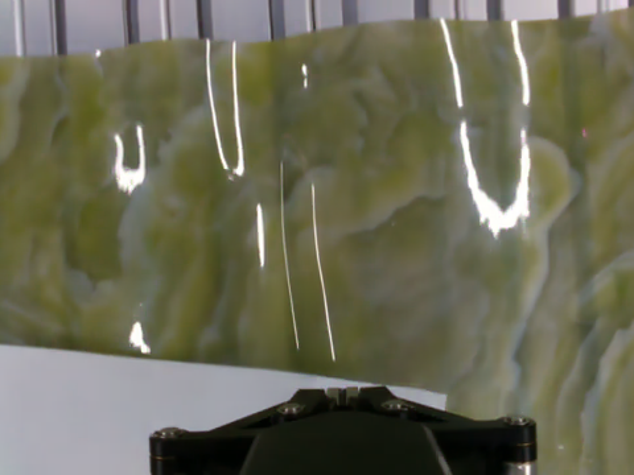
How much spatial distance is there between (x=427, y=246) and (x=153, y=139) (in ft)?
0.517

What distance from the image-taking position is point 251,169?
1.063 feet

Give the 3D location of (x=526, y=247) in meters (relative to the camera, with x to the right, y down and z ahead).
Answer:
(0.114, 0.005, 0.321)

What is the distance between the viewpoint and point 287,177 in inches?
12.72

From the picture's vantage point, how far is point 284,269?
32.1cm

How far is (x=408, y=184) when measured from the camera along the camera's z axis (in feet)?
1.048

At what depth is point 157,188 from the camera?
325 millimetres

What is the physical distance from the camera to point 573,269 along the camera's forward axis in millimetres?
321

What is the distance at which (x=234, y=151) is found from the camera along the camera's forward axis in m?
0.325

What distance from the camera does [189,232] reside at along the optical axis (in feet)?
1.062

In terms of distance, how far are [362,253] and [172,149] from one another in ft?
0.382

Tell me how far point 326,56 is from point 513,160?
11.6cm

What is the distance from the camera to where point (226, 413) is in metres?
0.318

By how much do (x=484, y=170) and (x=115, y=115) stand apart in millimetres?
201

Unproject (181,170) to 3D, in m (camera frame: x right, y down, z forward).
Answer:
(-0.072, -0.036, 0.325)

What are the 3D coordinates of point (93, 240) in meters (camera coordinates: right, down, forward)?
(-0.119, 0.002, 0.327)

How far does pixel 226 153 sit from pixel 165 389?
13.0cm

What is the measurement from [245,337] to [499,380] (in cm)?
14.0
